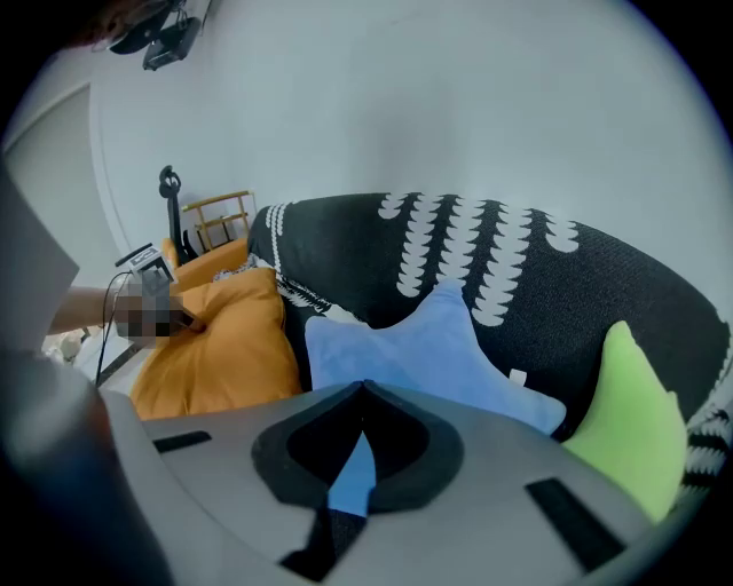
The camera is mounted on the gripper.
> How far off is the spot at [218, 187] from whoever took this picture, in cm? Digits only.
99.7
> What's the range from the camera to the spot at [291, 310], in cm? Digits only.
49.1
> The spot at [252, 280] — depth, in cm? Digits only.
42.7
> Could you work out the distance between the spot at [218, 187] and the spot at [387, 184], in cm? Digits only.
154.8
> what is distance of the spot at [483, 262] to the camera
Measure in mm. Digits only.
202
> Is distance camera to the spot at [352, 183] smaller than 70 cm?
yes
